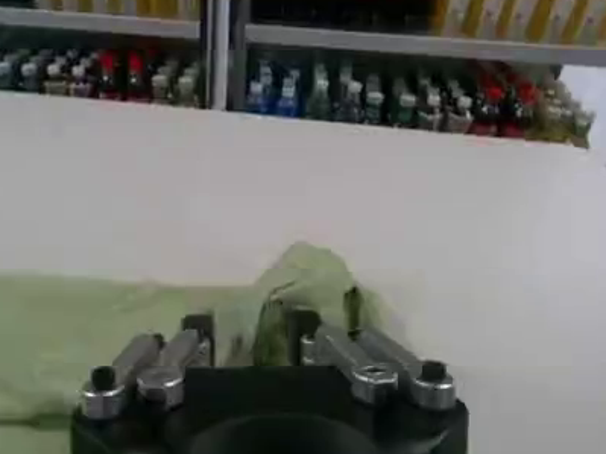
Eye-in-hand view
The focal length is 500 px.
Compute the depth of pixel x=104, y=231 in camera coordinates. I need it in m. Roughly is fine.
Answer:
About 0.36 metres.
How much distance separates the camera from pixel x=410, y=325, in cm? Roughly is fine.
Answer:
33 centimetres or so.
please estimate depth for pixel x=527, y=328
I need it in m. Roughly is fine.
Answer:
I'd estimate 0.34 metres.
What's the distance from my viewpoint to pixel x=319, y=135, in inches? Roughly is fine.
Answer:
It's roughly 22 inches from the lens.
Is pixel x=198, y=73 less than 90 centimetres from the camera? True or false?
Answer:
False.
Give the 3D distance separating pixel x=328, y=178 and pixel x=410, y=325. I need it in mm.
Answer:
Looks like 185 millimetres.
